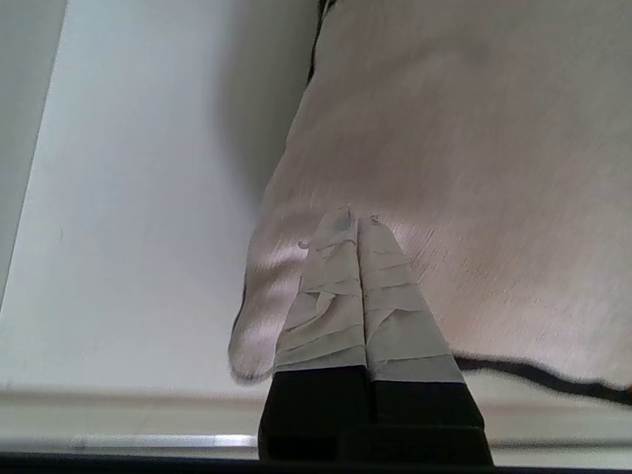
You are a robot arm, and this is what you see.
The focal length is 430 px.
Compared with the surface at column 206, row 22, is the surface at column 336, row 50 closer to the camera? Yep.
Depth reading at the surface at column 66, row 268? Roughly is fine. 10 in.
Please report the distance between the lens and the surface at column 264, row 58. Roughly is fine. 12 in.
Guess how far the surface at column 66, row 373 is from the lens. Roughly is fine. 9 in.
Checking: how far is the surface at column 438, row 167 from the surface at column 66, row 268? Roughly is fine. 8 in.
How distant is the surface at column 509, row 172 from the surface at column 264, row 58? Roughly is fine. 7 in.
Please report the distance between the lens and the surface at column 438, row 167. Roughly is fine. 8 in.
